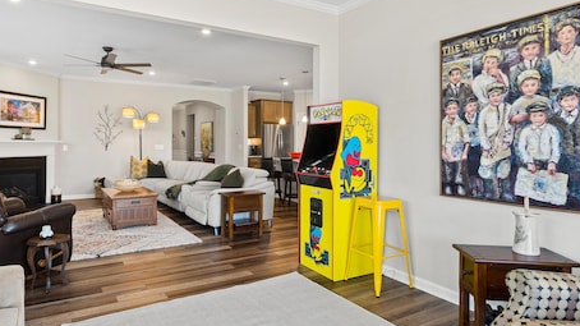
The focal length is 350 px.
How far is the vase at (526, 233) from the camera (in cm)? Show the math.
Opposite edges: (526, 211), (526, 255)
True size ≈ 27.3 cm
Apparent size = 255 − 211 = 44 px
Depth = focal length × true size ÷ apparent size = 350 × 27.3 ÷ 44 = 217.2 cm
